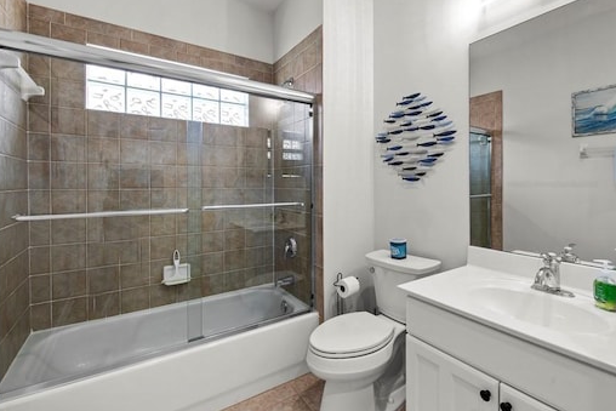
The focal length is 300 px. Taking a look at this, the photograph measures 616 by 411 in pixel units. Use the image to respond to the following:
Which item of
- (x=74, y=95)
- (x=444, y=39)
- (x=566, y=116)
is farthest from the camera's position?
(x=74, y=95)

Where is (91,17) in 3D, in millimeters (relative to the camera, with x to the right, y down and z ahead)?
(-1402, -1240, 2053)

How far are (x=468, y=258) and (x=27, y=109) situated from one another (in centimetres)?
252

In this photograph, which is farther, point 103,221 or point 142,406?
point 103,221

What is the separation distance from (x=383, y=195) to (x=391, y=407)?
122cm

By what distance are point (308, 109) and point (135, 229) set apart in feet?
4.61

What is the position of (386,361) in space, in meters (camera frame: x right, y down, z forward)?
(0.39, 0.76, 1.50)

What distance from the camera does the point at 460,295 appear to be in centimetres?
112

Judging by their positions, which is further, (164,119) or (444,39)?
(164,119)

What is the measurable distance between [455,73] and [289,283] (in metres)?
1.72

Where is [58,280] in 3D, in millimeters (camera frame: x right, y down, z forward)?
(-1489, 443, 2026)

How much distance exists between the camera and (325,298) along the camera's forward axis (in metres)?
2.02

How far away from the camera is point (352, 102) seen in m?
2.03

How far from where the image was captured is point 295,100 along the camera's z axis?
6.56 ft

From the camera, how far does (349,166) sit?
2.06 m

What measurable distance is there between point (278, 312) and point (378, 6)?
2.21 meters

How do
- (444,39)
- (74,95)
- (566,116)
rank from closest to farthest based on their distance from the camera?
(566,116), (444,39), (74,95)

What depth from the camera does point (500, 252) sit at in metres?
1.37

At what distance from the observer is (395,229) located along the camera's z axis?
77.8 inches

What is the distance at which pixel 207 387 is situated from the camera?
1.73m

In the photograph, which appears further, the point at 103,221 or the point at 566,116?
the point at 103,221

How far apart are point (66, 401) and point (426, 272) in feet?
5.65

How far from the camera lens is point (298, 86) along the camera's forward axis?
2.23 m
